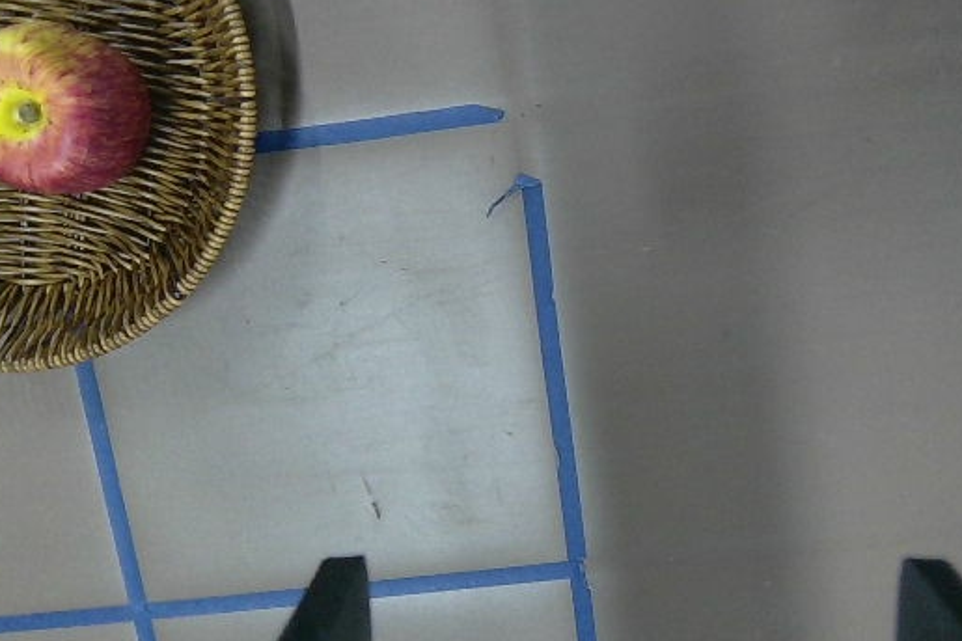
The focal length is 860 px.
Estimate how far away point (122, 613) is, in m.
0.459
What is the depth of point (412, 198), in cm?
41.5
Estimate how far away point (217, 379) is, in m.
0.434
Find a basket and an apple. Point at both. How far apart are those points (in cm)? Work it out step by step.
Basket: at (185, 243), depth ≈ 40.4 cm
Apple: at (49, 109), depth ≈ 34.5 cm
Difference across the image ≈ 5.9 cm
Depth difference = 40.4 - 34.5 = 5.9 cm
Straight-line distance = √(difference across the image² + depth difference²) = √(5.9² + 5.9²) = 8.3 cm
